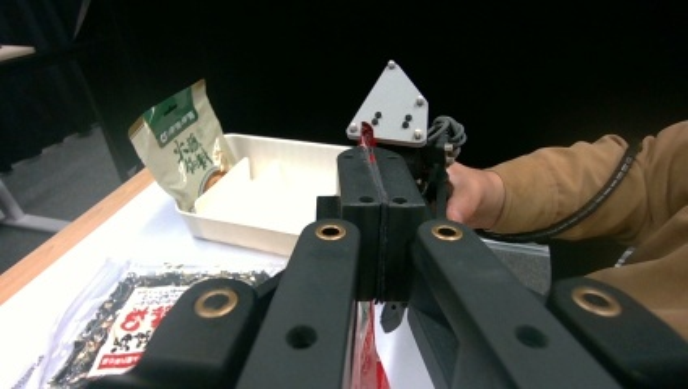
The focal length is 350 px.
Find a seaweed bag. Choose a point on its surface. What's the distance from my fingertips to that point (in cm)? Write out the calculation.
Where the fingertips would meet: pixel (359, 179), depth ~ 10.8 cm
Seaweed bag: pixel (176, 133), depth ~ 43.3 cm
Ahead = object depth - fingertip depth = 43.3 - 10.8 = 32.5 cm
Right of the fingertips ~ -21.1 cm
Down from the fingertips ~ -7.1 cm
Distance = sqrt(ahead**2 + right**2 + down**2) = sqrt(32.5**2 + (-21.1)**2 + (-7.1)**2) = 39.4 cm
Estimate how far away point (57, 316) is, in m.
0.373
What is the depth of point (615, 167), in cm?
36.3
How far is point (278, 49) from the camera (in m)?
0.861
